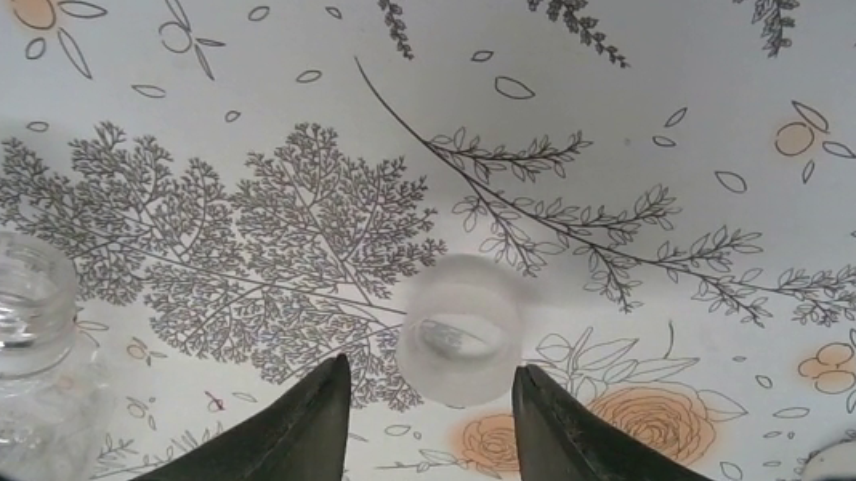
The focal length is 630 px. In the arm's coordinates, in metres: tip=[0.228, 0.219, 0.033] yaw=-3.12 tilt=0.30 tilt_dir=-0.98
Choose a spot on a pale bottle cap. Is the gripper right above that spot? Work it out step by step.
Pale bottle cap: at (460, 331)
Where the gripper would land: (445, 313)
Offset right in the image ~ 0.004 m
Offset up in the image ~ -0.005 m
Image right, in the arm's axes = (cos(yaw), sin(yaw)) = (cos(-3.12), sin(-3.12)) = (-1.000, -0.022)
Image up, in the arm's axes = (-sin(yaw), cos(yaw)) = (0.022, -1.000)
Move = offset right * image right + offset up * image up = 0.004 * (-1.000, -0.022) + (-0.005) * (0.022, -1.000) = (-0.004, 0.005) m
Goal = tip + move = (0.228, 0.219) + (-0.004, 0.005) = (0.224, 0.224) m
Length of the move = sqrt((-0.004)**2 + 0.005**2) = 0.006 m
Lined up (within 0.02 m)? 0.006 < 0.02, so yes
